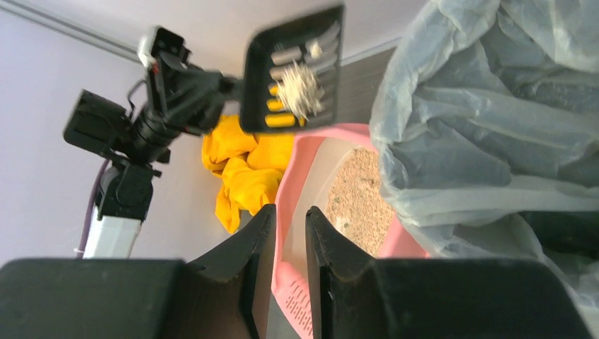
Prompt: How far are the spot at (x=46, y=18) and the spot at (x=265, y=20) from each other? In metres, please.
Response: About 0.503 m.

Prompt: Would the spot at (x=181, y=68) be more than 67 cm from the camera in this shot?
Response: No.

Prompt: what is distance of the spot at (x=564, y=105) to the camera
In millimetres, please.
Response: About 278 mm.

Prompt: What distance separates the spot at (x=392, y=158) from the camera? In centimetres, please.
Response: About 23.5 cm.

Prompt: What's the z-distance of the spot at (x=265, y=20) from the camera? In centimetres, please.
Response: About 61.0 cm.

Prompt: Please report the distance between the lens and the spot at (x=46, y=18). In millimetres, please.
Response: About 677 mm.

